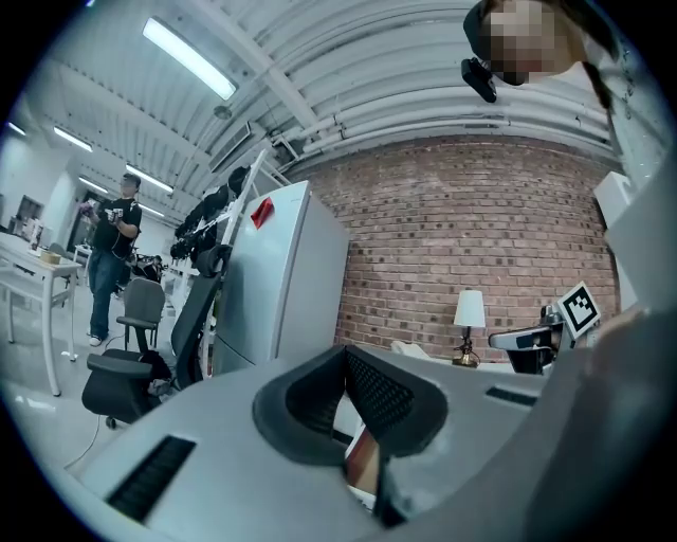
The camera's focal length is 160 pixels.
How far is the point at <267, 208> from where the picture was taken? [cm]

73.2 cm.

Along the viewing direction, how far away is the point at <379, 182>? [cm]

122.7 cm.

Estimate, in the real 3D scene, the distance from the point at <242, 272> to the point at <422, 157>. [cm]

156.6 cm.

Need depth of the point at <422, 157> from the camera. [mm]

1102 mm.

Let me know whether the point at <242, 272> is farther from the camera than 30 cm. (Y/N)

Y.

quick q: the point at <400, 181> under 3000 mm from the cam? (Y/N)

Y.

